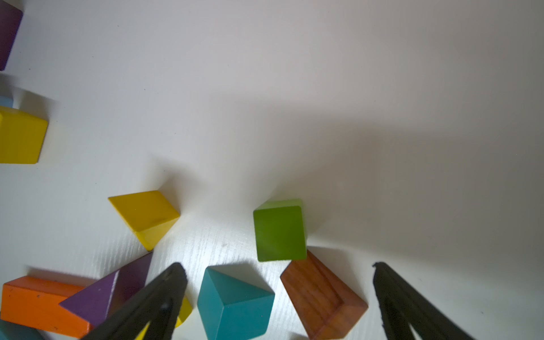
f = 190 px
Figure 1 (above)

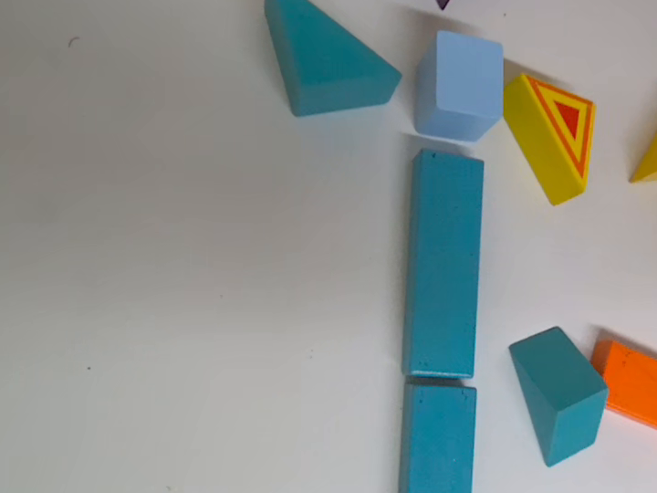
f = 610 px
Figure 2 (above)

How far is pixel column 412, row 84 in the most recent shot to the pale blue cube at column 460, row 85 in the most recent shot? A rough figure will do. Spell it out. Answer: three centimetres
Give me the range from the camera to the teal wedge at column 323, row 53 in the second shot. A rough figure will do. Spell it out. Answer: twenty-five centimetres
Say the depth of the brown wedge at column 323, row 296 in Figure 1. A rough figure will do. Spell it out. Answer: twelve centimetres
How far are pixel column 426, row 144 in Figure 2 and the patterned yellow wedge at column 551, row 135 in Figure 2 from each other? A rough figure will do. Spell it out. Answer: six centimetres
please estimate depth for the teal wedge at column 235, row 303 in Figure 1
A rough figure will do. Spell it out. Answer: twelve centimetres
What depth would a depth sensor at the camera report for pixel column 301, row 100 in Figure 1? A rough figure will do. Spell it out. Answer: fifteen centimetres
